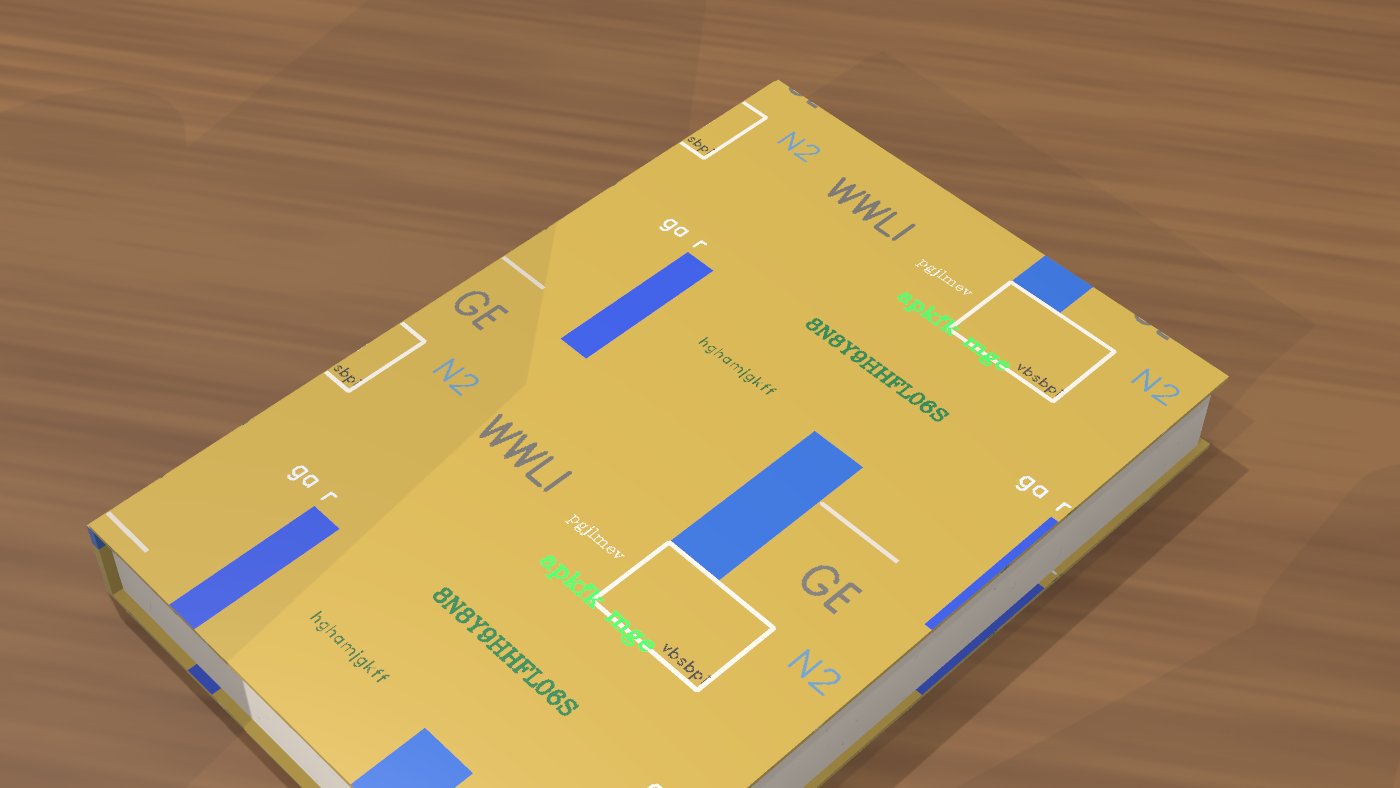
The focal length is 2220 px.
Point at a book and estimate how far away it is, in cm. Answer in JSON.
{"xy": [665, 484], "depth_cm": 39.0}
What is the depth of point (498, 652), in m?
0.366
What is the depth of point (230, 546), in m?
0.380
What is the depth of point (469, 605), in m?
0.372
